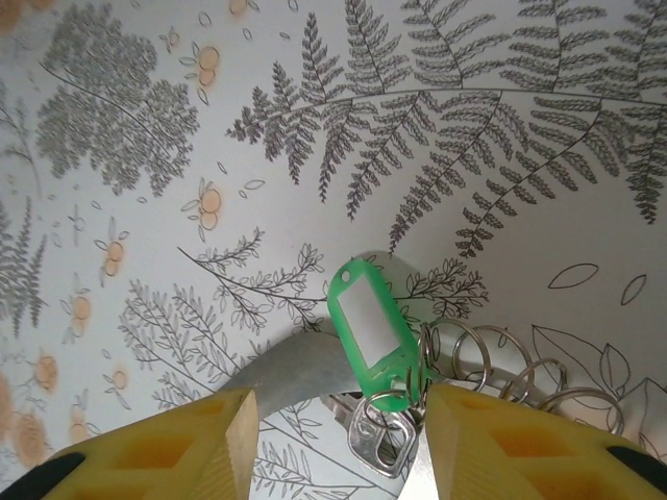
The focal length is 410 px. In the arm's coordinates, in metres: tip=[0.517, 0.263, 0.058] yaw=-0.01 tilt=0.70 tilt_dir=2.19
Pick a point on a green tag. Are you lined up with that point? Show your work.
Green tag: pixel (378, 341)
Going straight down, the gripper lands at: (380, 382)
Error right in the picture ~ 0.000 m
Error up in the picture ~ 0.011 m
Picture right, in the arm's axes = (cos(yaw), sin(yaw)) = (cos(-0.01), sin(-0.01)) = (1.000, -0.010)
Picture up, in the arm's axes = (-sin(yaw), cos(yaw)) = (0.010, 1.000)
Move = error right * picture right + error up * picture up = 0.000 * (1.000, -0.010) + 0.011 * (0.010, 1.000) = (0.000, 0.011) m
Goal = tip + move = (0.517, 0.263) + (0.000, 0.011) = (0.517, 0.274) m
Length of the move = sqrt(0.000**2 + 0.011**2) = 0.011 m
Lined up (within 0.02 m)? 0.011 < 0.02, so yes
